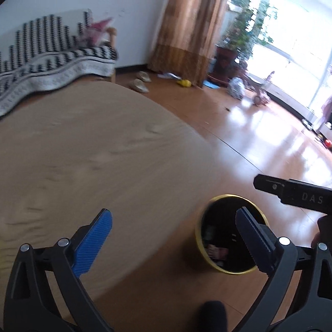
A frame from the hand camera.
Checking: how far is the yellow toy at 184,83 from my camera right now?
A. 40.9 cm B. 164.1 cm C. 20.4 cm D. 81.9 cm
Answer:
B.
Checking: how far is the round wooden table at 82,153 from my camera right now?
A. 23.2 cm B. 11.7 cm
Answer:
A.
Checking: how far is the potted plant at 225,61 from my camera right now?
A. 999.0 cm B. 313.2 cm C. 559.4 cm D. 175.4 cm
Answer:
D.
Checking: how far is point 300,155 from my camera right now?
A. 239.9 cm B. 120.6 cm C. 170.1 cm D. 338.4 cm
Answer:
B.
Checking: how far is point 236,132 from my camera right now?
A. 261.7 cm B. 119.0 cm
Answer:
B.
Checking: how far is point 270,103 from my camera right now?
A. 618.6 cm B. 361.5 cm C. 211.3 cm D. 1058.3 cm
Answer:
C.
